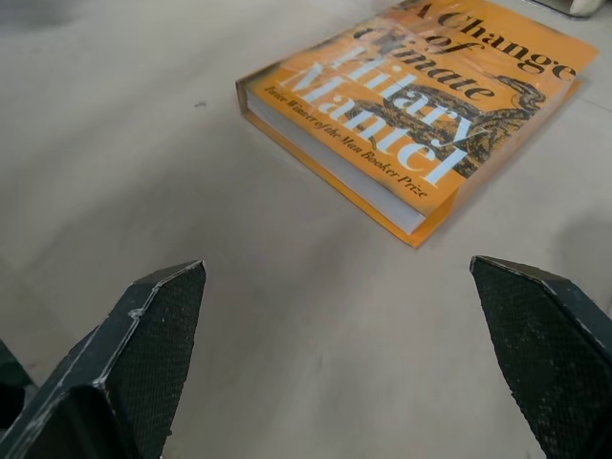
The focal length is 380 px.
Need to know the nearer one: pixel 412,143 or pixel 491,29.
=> pixel 412,143
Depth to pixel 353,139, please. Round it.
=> 0.22 m
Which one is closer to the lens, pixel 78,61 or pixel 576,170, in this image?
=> pixel 576,170
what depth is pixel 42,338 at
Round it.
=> 0.18 m
